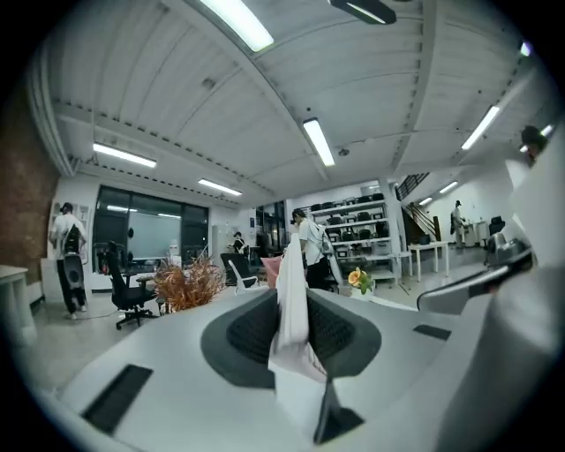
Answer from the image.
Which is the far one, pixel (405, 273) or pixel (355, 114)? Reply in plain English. From the camera's viewpoint, the farther of pixel (405, 273) and pixel (355, 114) is pixel (405, 273).
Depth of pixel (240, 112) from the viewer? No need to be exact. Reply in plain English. The z-distance from the camera to pixel (240, 112) is 1.5 meters.
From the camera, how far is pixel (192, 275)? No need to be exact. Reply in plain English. Measured from the camera, pixel (192, 275) is 0.3 meters away.
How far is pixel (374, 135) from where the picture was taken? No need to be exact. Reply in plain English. Looking through the camera, pixel (374, 135) is about 1.9 meters away.
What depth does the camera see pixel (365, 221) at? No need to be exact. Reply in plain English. Judging by eye, pixel (365, 221) is 2.7 meters from the camera.
